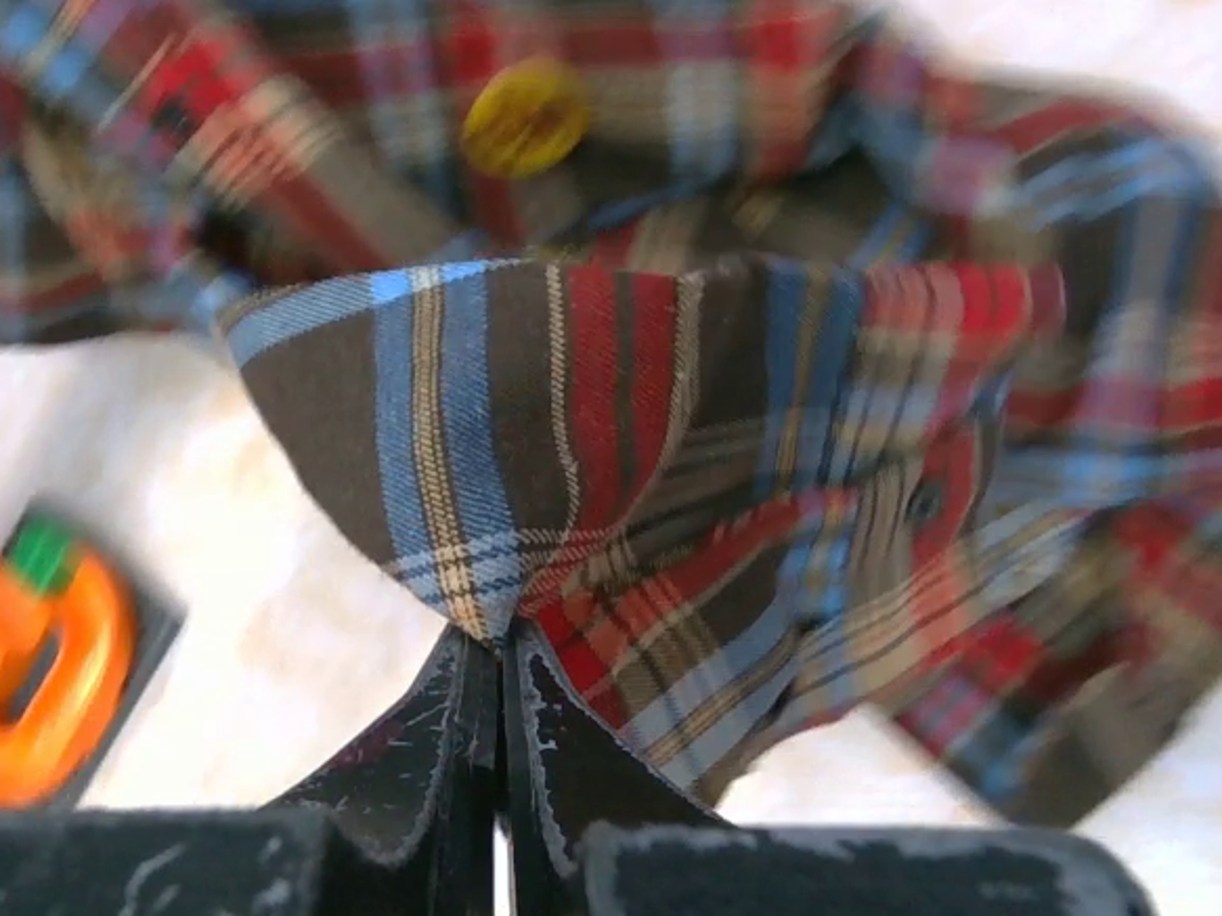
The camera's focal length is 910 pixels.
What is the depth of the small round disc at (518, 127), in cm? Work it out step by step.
Actual size ≈ 5.1 cm
Endpoints: (476, 170), (574, 72)
Size in the image = √((574 - 476)² + (170 - 72)²) = 139 px
Depth = focal length × actual size / size in the image = 910 × 5.1 / 139 = 33.4 cm
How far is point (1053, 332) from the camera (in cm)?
30.2
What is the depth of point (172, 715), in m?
0.438
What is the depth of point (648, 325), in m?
0.141
